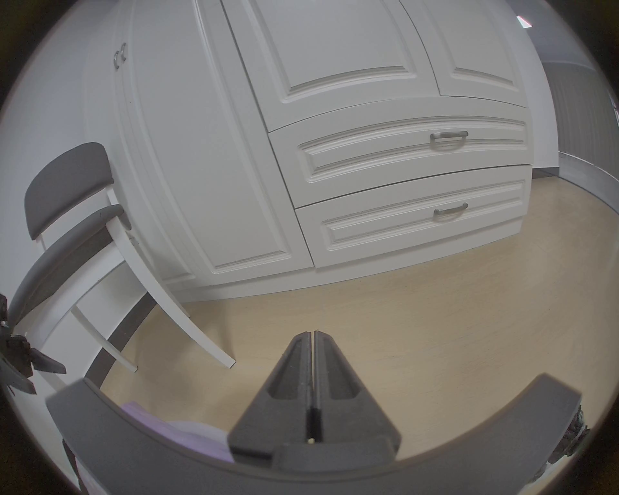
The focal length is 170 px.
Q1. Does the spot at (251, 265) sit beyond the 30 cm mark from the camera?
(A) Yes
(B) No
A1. A

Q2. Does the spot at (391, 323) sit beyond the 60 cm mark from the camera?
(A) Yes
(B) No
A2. B

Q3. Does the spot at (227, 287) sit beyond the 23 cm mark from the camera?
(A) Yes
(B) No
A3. A

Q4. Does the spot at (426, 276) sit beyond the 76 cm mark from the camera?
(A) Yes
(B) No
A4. B

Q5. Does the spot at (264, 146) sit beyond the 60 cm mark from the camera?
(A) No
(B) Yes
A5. A

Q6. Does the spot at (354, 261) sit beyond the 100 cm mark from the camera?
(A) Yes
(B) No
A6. B

